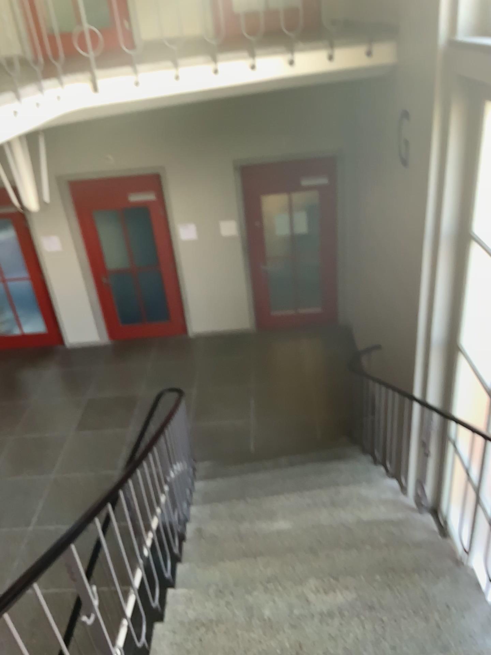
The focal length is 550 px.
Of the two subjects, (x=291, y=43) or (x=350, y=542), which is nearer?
(x=350, y=542)

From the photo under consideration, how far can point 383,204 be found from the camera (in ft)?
15.0

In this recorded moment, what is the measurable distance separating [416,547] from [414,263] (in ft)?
6.57

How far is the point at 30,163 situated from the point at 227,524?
3.41m

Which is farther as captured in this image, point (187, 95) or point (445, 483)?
point (187, 95)

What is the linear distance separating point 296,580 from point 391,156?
308 centimetres

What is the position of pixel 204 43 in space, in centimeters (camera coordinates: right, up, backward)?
(-30, 202, -395)

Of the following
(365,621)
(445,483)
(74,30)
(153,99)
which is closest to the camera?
(365,621)

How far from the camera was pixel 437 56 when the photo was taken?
3.30m

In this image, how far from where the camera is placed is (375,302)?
4.93m

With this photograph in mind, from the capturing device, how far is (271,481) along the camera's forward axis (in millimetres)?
4590

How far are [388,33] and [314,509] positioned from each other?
11.5ft

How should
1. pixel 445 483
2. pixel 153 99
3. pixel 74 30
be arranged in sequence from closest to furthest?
pixel 445 483
pixel 74 30
pixel 153 99

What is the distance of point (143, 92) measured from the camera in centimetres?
385

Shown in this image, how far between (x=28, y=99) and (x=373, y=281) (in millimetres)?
3110

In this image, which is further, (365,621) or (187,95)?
(187,95)

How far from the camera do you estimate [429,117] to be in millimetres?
3633

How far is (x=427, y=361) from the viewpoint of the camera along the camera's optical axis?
4.19 m

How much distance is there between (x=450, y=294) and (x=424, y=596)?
6.71 feet

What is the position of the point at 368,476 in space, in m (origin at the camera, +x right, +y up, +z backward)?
(1.00, -1.24, -4.54)

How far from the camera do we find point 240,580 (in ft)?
9.89

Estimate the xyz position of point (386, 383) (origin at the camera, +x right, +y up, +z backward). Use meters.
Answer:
(1.24, -0.52, -4.91)

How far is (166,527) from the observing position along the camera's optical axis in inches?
137
